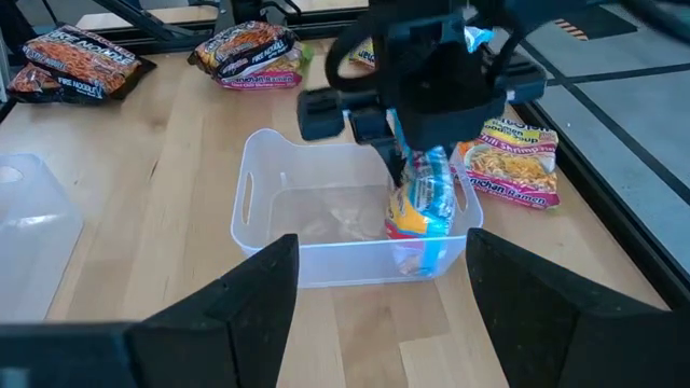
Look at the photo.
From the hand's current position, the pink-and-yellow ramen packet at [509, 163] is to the right.
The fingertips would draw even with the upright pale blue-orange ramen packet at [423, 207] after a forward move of 6 in.
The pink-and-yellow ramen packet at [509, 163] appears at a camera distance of 15 in.
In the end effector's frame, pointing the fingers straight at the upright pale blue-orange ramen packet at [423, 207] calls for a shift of 2 in to the right and 2 in down.
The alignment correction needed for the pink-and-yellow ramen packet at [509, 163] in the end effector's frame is 6 in to the right and 2 in down.
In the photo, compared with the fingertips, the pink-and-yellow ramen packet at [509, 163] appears higher.
